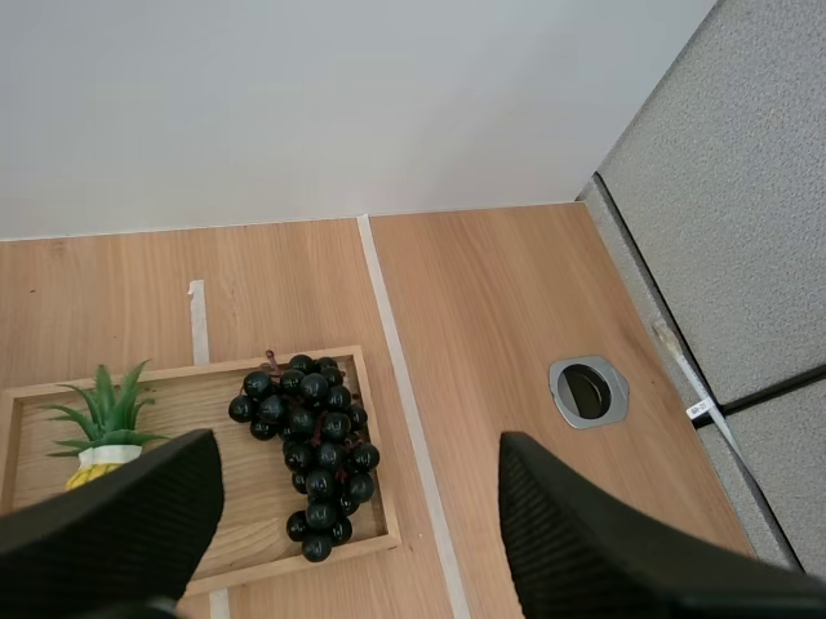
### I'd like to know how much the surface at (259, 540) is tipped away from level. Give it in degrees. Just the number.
1

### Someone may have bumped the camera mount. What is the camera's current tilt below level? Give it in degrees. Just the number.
59

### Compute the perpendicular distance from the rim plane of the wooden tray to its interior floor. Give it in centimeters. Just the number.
1.6

